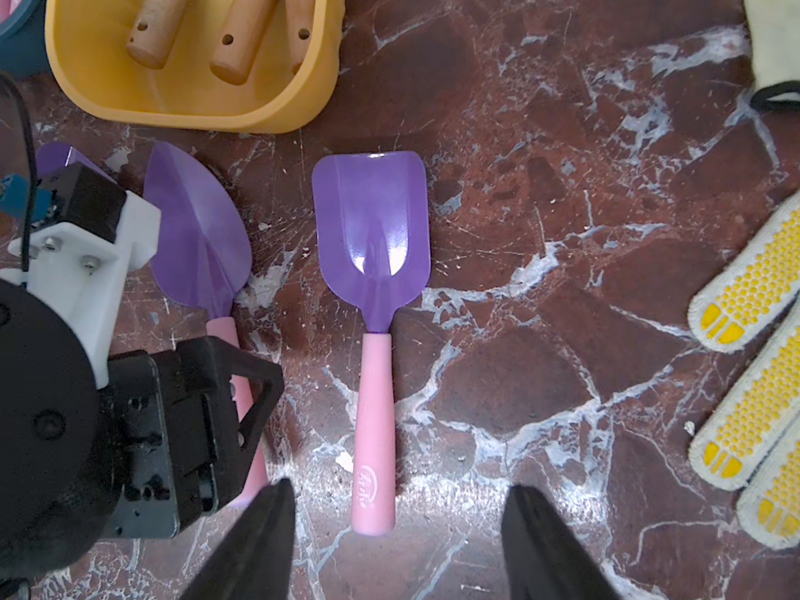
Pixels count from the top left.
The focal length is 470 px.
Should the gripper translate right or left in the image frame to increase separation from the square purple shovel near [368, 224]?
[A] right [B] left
A
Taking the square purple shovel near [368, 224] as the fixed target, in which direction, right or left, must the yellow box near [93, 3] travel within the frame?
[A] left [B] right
B
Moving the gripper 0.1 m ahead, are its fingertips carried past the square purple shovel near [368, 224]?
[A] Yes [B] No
B
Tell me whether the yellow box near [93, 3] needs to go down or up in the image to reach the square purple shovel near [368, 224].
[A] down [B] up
A
